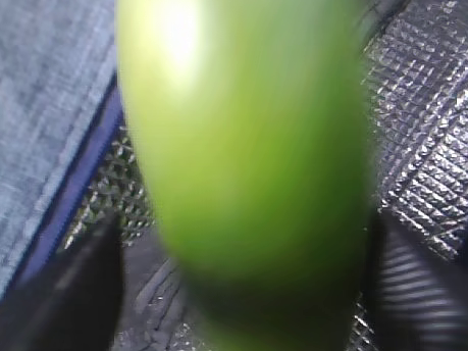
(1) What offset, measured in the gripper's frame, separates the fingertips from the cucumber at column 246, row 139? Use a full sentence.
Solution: The arm brings its fingertips to the cucumber at column 246, row 139 by translating the gripper 0.0 cm to the right, 3.9 cm up and 2.3 cm back.
